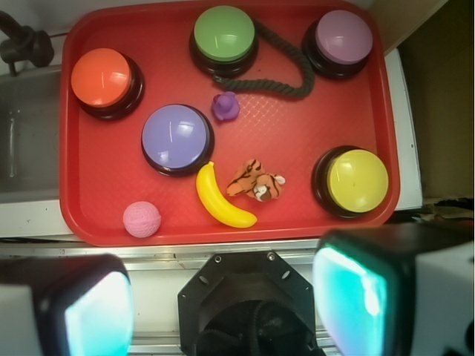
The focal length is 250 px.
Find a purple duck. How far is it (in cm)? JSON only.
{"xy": [225, 107], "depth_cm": 28.1}
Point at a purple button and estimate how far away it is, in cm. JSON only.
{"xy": [177, 138], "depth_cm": 27.2}
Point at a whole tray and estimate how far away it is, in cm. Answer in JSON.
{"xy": [104, 159], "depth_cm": 29.5}
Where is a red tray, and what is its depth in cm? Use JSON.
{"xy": [104, 223], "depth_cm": 28.9}
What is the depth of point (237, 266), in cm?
27.3
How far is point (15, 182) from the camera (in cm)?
29.2
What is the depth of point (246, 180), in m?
0.281
